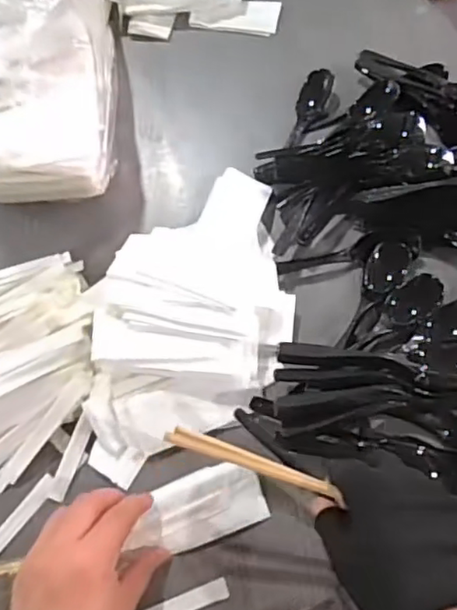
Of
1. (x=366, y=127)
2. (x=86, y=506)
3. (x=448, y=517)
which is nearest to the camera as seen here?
(x=448, y=517)

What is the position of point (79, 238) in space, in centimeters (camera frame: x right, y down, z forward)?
(-13.3, -6.1, 56.0)

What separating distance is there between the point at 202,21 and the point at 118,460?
44.9cm

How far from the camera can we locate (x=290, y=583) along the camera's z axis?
43.7 cm

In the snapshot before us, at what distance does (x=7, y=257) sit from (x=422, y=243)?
36.6cm

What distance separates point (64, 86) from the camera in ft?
1.64

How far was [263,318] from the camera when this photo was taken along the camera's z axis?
49.2 centimetres

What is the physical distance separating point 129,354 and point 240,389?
91mm

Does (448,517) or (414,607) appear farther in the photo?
(448,517)

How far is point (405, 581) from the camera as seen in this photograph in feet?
1.12

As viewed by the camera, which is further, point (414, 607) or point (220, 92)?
point (220, 92)

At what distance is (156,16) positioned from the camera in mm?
644

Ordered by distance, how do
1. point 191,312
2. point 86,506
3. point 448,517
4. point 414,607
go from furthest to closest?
point 191,312, point 86,506, point 448,517, point 414,607

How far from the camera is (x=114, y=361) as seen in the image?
1.518ft

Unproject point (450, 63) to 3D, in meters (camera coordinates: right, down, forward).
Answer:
(0.232, -0.252, 0.610)

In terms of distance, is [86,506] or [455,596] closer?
[455,596]

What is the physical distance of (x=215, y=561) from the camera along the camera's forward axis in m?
0.45

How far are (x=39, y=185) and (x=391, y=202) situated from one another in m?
0.30

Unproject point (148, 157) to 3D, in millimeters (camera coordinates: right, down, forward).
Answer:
(-76, -143, 588)

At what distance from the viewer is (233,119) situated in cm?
60.6

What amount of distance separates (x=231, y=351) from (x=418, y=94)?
12.38 inches

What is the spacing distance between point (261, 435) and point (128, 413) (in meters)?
0.10

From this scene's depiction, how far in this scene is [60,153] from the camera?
51.1cm
